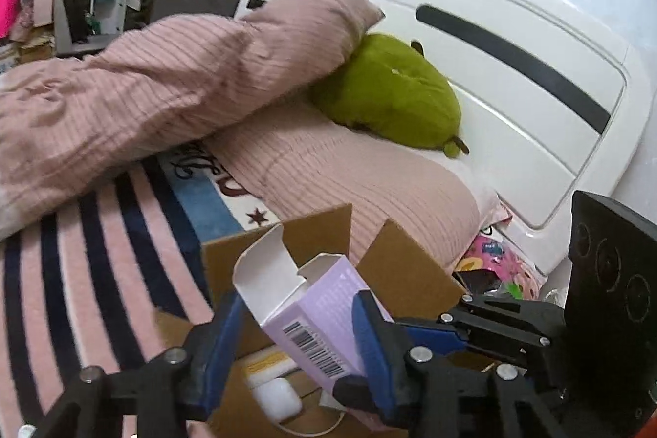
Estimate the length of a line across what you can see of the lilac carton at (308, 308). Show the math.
Actual span ≈ 4.8 cm
Endpoints: (272, 339), (355, 269)
Span in the image = √((355 - 272)² + (339 - 269)²) = 109 px
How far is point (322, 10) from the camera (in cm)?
43.4
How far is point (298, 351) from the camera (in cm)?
11.9
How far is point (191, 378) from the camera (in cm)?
7.2
